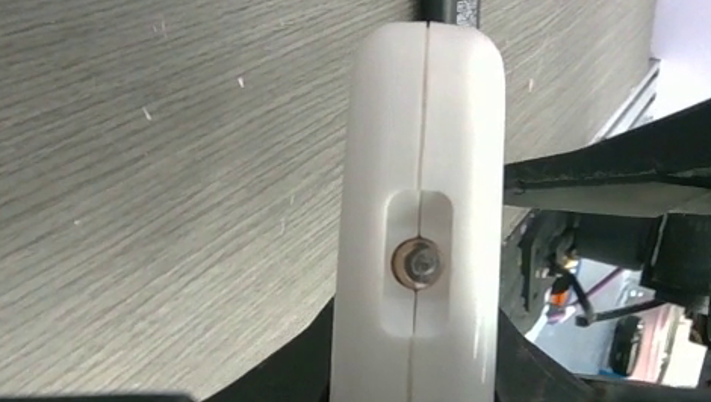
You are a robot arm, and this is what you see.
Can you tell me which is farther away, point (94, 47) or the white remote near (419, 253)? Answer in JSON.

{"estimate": "point (94, 47)"}

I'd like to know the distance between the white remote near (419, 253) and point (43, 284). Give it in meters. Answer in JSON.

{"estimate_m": 0.129}

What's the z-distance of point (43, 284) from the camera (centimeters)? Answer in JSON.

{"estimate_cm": 16.6}

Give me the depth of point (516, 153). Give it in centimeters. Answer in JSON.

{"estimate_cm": 41.1}

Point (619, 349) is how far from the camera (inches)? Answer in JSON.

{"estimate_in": 32.9}

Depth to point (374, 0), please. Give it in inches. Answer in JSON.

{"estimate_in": 9.9}

